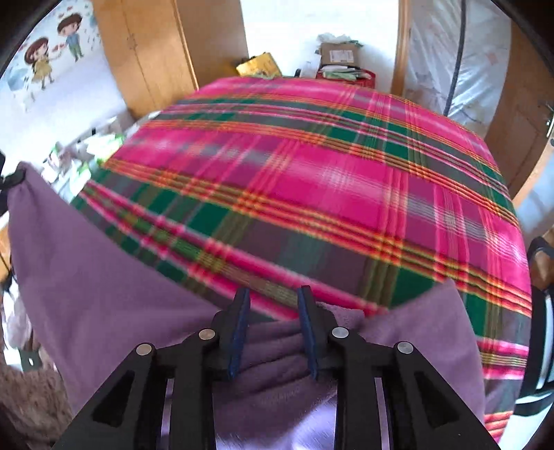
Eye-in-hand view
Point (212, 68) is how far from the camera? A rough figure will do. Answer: I'd estimate 877 mm.
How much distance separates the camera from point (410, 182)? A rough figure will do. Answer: 209 mm, roughly.
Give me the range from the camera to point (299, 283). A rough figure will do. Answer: 162 mm or so.
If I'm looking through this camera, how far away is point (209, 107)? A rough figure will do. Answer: Roughly 370 mm.
